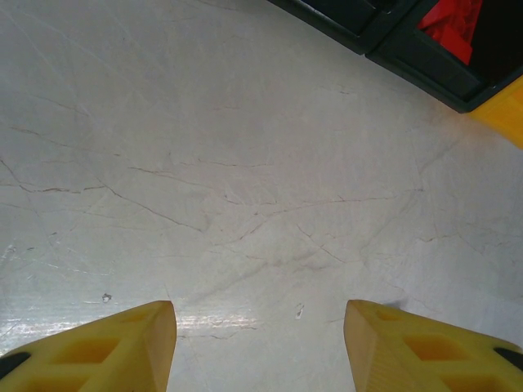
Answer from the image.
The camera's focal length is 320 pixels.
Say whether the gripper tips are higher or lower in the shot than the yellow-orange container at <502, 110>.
In the shot, the gripper tips appear lower than the yellow-orange container at <502, 110>.
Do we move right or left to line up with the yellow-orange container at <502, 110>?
Right, that's it.
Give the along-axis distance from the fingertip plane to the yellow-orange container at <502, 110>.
Something like 202 millimetres.
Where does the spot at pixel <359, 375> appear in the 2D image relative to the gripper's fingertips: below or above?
The spot at pixel <359, 375> appears below the gripper's fingertips in the 2D image.
